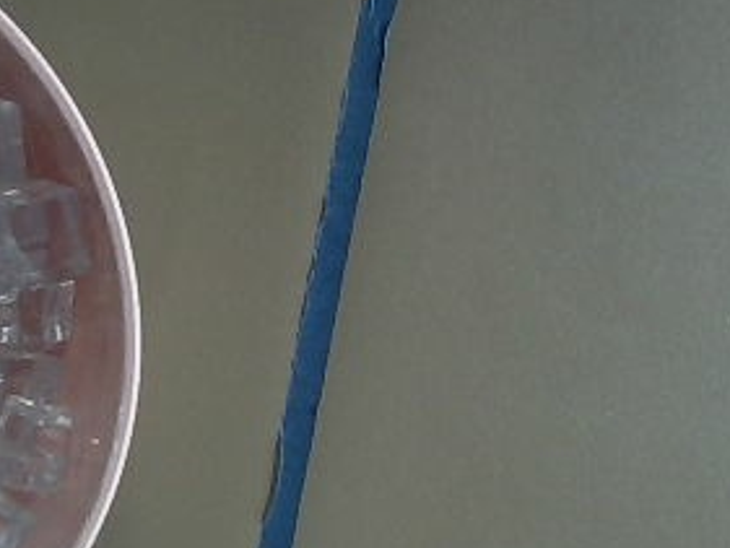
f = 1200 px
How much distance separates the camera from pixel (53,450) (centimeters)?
Its depth is about 30.8 centimeters.
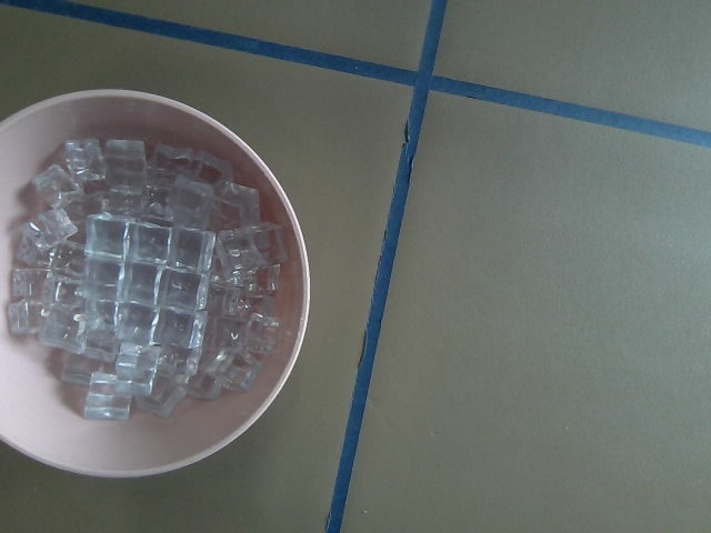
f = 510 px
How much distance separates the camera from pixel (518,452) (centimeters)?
Its depth is about 37.2 centimeters.
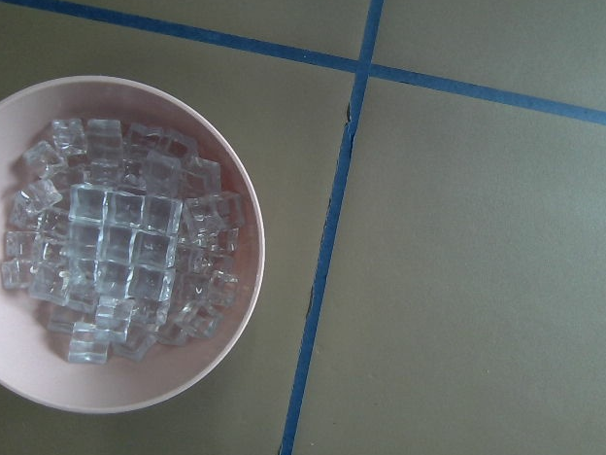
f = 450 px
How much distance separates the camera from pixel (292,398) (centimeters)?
Its depth is about 37.1 centimeters.
